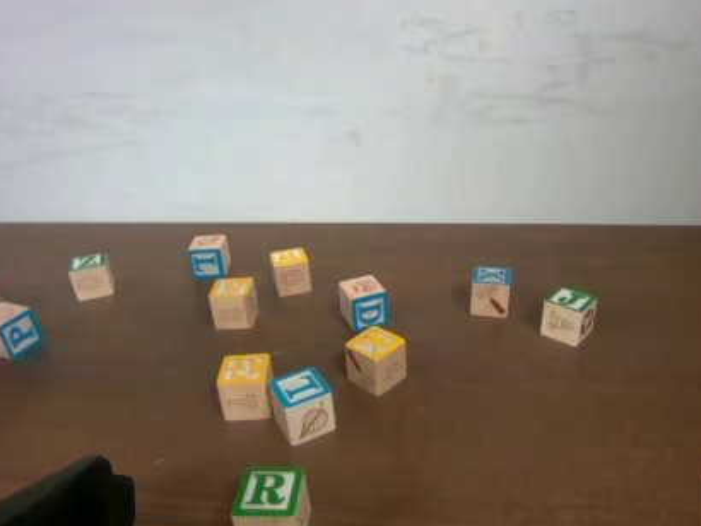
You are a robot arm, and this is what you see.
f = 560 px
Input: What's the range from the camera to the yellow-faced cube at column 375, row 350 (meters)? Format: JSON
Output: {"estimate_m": 0.368}
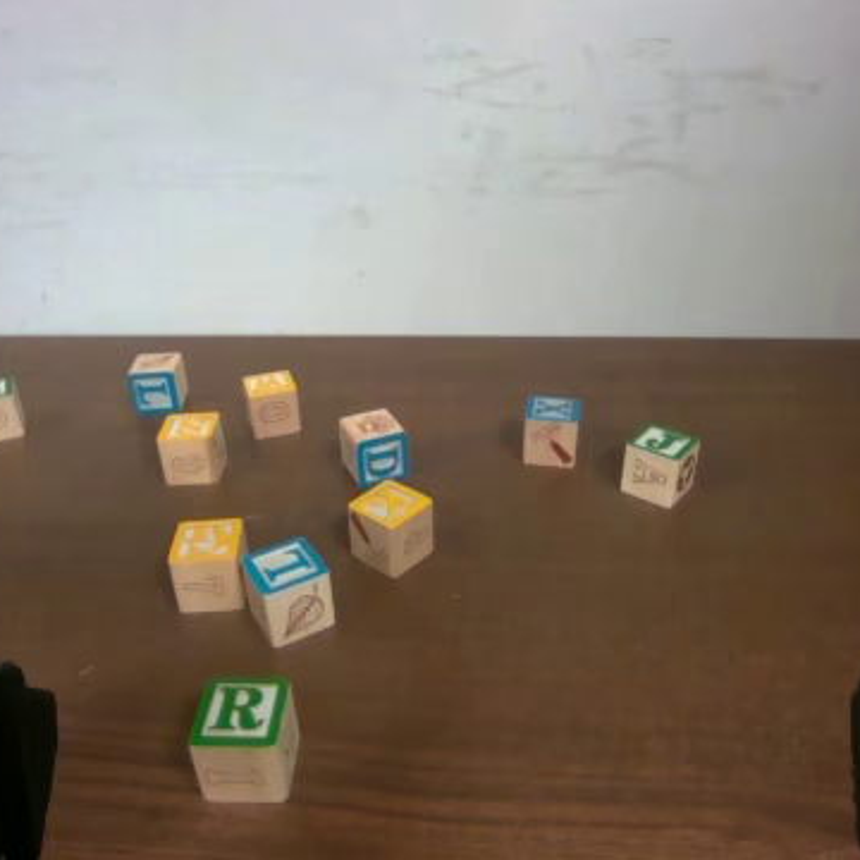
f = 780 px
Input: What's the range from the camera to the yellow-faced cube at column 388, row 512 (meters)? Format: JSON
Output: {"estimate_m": 0.370}
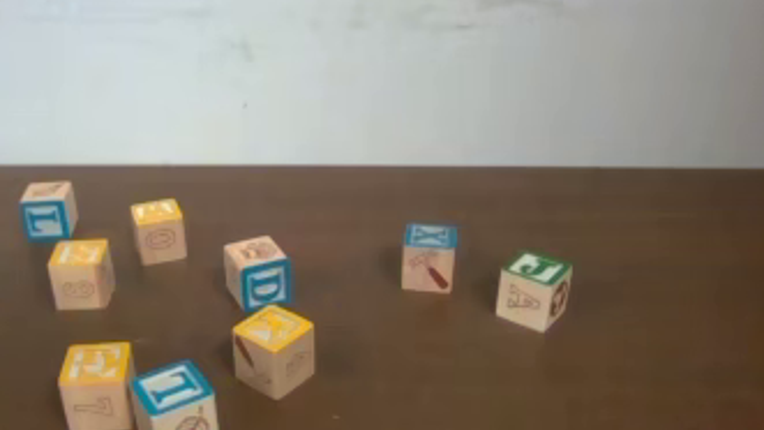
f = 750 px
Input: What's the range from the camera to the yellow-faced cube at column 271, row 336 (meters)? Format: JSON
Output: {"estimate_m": 0.370}
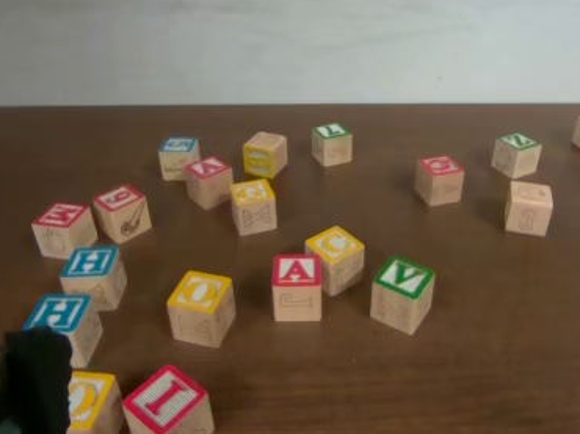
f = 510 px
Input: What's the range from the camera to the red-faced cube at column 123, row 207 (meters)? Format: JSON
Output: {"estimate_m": 0.383}
